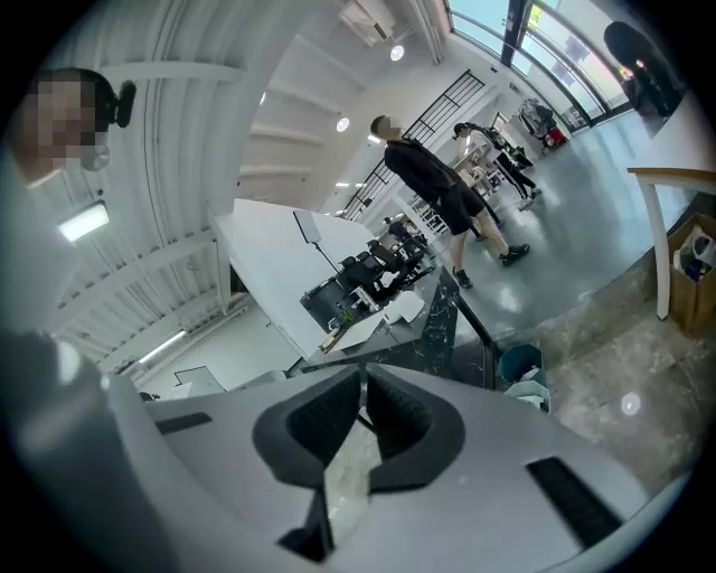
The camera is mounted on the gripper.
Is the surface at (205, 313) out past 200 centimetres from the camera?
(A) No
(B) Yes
(B)

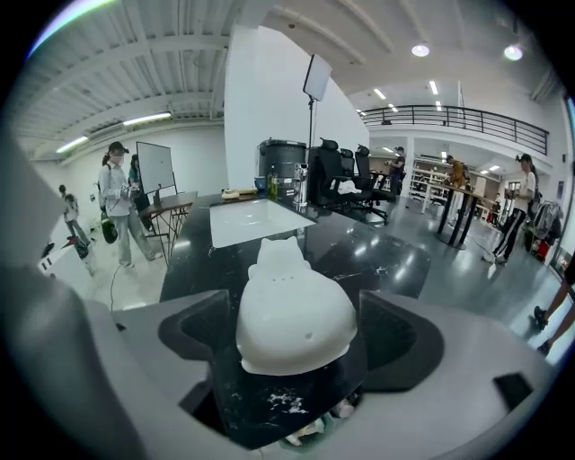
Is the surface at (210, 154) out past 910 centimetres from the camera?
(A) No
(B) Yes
(A)

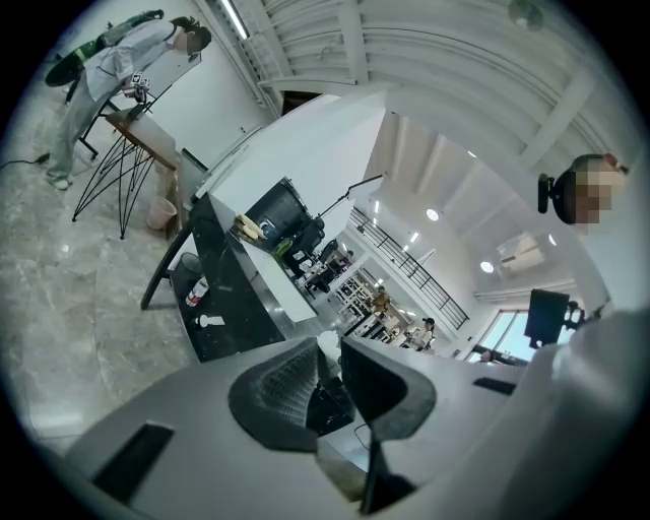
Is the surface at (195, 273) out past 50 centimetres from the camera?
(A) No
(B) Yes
(B)

